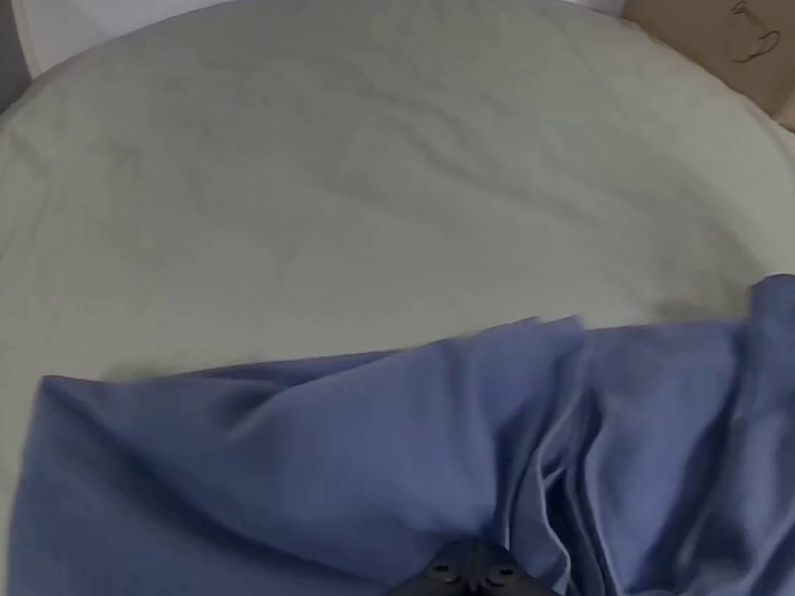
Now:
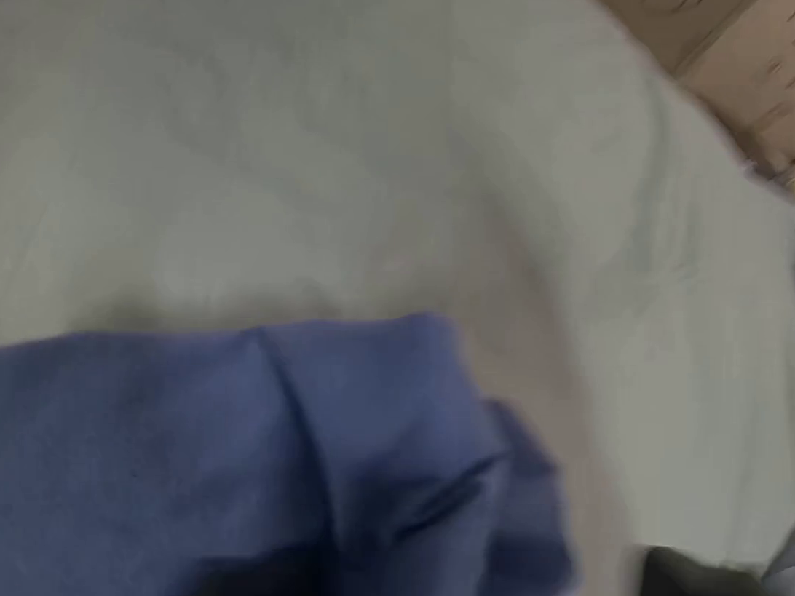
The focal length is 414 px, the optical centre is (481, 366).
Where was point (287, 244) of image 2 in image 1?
[595, 265]
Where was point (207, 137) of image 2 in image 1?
[477, 177]
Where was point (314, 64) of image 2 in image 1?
[534, 125]
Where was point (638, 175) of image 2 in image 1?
[794, 205]
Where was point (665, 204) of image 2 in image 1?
out of view
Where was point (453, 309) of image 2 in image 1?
[731, 316]
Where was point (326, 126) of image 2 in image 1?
[575, 174]
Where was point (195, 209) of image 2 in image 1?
[499, 234]
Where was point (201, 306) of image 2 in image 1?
[541, 314]
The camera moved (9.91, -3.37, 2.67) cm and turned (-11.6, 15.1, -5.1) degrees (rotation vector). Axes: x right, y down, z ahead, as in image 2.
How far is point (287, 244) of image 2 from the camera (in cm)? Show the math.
Match in image 1: (595, 265)
Lens distortion: too large to triangulate
Estimated depth ~ 17.0 cm
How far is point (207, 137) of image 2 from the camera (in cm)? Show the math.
Match in image 1: (477, 177)
Lens distortion: too large to triangulate
Estimated depth ~ 16.6 cm
